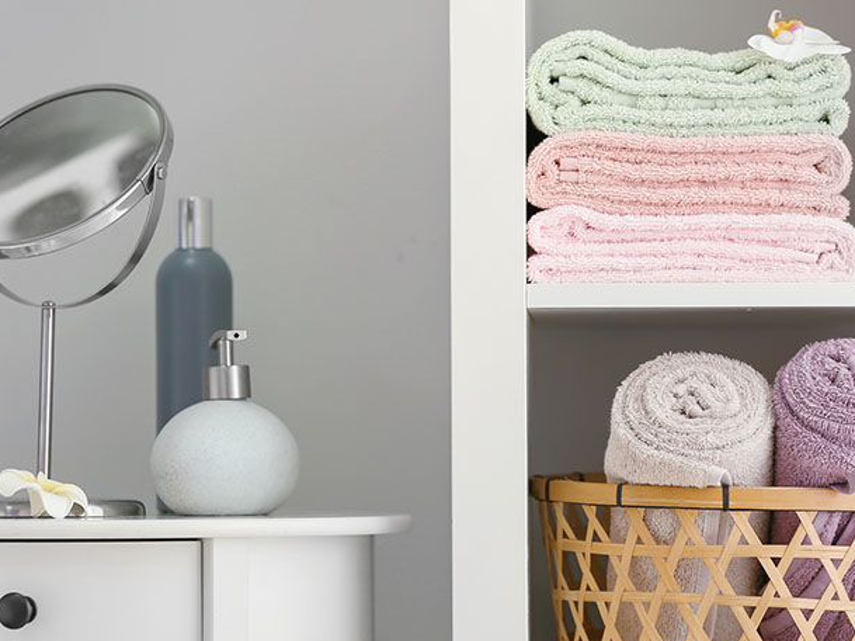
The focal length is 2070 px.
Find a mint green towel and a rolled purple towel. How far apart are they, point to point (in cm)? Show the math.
Mint green towel: pixel (681, 89), depth ≈ 142.0 cm
Rolled purple towel: pixel (852, 453), depth ≈ 135.5 cm
Offset across the image ≈ 27.0 cm
Depth offset = 142.0 - 135.5 = 6.5 cm
Total distance = sqrt(offset across the image^2 + depth offset^2) = sqrt(27.0^2 + 6.5^2) = 27.8 cm
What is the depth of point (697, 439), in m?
1.358
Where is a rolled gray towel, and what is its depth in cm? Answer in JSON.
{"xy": [690, 450], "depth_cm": 135.7}
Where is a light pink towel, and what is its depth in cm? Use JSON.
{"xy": [690, 248], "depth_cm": 139.5}
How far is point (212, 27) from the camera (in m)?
1.762
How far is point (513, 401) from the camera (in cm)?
136.5
